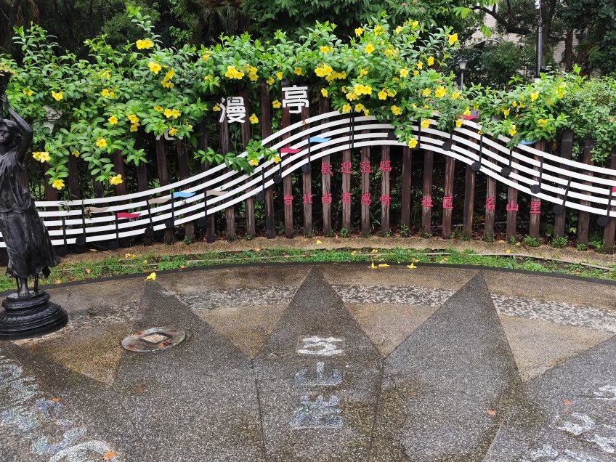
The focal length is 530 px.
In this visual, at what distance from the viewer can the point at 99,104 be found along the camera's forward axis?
571 centimetres

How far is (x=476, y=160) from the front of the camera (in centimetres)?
589

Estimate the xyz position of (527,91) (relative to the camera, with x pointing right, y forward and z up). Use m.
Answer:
(2.32, 5.60, 1.47)

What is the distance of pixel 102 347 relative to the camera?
3.68 meters

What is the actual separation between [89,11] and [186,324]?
19690mm

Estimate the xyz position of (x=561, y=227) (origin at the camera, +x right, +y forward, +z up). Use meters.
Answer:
(2.73, 5.75, 0.04)

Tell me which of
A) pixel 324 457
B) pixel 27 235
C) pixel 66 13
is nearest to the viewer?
pixel 324 457

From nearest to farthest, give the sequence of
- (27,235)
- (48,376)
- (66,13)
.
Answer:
(48,376), (27,235), (66,13)

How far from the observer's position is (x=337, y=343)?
366cm

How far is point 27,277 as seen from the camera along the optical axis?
3947 mm

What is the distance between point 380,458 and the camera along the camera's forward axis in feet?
8.14

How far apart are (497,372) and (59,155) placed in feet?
15.1

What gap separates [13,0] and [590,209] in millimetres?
14225

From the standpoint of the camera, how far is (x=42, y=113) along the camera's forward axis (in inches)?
219

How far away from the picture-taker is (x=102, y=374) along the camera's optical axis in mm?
3302

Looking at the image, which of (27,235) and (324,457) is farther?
(27,235)

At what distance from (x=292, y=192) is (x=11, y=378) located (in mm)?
3861

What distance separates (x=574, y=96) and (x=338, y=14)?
13.7ft

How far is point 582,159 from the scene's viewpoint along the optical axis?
218 inches

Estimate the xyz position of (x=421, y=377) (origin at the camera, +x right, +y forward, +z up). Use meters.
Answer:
(0.68, 3.19, -0.87)

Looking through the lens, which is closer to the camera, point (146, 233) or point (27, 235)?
point (27, 235)

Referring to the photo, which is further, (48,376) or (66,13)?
(66,13)

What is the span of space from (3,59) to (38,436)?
4444 mm
